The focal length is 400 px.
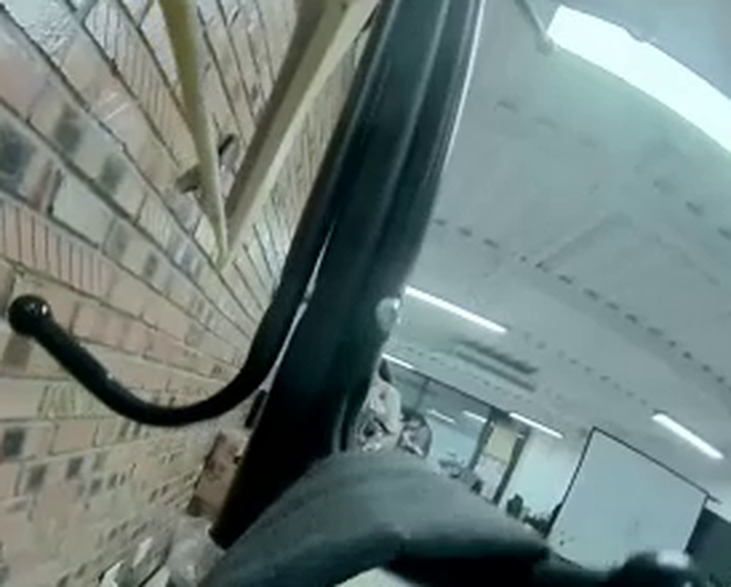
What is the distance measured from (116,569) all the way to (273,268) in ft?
3.753

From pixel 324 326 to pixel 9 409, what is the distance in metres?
0.418

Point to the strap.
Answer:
(398, 526)

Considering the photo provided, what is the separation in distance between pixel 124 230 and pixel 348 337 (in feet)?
1.515

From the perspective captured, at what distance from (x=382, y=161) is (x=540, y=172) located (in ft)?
9.308

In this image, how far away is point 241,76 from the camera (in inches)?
28.54

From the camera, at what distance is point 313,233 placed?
0.556 feet

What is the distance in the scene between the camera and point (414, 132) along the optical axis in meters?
0.188

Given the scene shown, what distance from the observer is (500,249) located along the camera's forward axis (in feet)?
12.072

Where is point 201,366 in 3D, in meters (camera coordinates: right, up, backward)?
(-0.425, -0.182, -1.005)

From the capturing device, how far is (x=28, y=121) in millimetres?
286

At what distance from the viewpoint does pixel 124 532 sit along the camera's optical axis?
76.4cm

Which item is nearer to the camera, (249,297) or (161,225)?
(161,225)

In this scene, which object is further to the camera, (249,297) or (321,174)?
(249,297)

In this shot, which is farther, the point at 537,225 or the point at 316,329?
the point at 537,225

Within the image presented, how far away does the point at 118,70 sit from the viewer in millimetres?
396

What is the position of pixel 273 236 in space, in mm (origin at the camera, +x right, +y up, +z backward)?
(-285, 192, -1335)

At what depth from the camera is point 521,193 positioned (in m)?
2.972
